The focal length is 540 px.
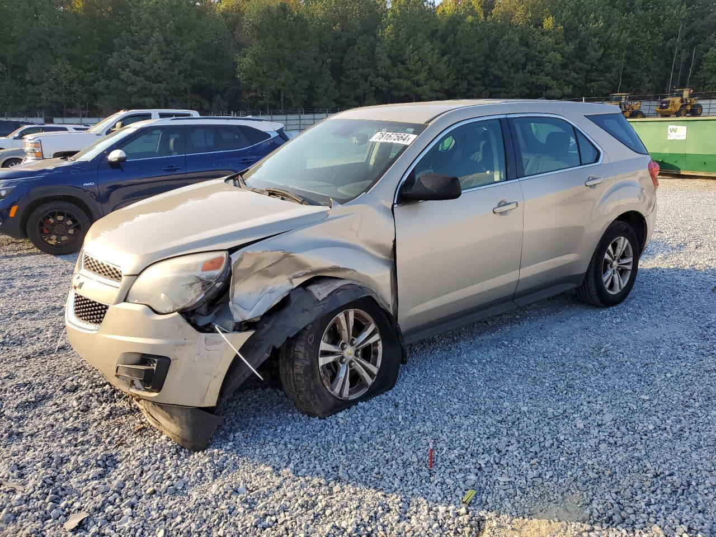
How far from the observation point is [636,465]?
2.89 meters

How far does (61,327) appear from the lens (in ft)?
15.5

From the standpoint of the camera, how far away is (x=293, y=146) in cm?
451

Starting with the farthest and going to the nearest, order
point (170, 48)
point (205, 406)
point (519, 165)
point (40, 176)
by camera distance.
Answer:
point (170, 48) > point (40, 176) > point (519, 165) > point (205, 406)

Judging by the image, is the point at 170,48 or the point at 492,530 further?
the point at 170,48

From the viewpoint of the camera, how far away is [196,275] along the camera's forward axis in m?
2.87

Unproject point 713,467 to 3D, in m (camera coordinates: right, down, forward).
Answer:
(1.87, 1.05, 2.85)

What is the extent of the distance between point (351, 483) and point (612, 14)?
273ft

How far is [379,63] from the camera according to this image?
60.4 metres

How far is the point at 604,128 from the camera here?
5.03 meters

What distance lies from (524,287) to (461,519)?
228 centimetres

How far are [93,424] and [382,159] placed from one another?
248 cm

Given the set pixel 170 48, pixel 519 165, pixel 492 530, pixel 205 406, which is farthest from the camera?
pixel 170 48

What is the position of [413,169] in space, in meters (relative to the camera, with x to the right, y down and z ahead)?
(0.37, -0.66, 3.63)

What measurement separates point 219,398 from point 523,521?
165 cm

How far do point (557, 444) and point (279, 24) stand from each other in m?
60.6

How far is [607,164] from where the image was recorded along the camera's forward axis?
16.1 ft

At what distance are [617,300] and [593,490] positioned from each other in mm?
2923

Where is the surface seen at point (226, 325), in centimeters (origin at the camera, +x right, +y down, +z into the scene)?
(-70, 31, 289)

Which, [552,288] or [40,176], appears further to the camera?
[40,176]

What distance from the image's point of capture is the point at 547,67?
6531cm

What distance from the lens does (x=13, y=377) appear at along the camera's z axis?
12.5ft

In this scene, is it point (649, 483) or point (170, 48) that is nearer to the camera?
point (649, 483)
